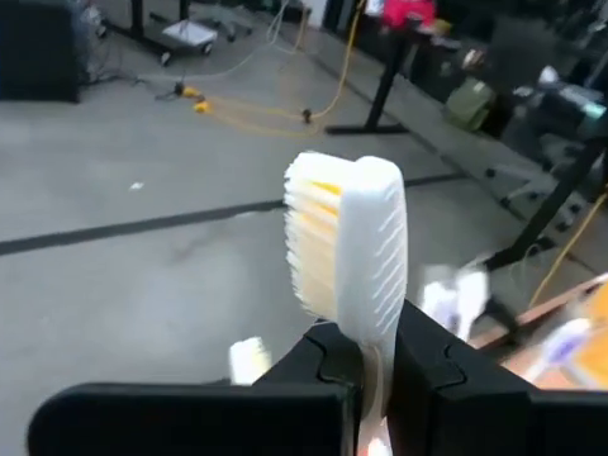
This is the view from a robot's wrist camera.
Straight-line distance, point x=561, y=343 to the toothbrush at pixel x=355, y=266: 0.2 metres.
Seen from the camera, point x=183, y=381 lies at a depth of 1.2 metres.
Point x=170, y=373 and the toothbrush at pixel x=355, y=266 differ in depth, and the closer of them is the toothbrush at pixel x=355, y=266.
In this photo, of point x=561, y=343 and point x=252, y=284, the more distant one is point x=252, y=284.
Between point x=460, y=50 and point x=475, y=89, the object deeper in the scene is point x=475, y=89.
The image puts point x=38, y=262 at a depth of 1.5 metres.
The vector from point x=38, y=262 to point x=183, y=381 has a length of 0.7 metres.
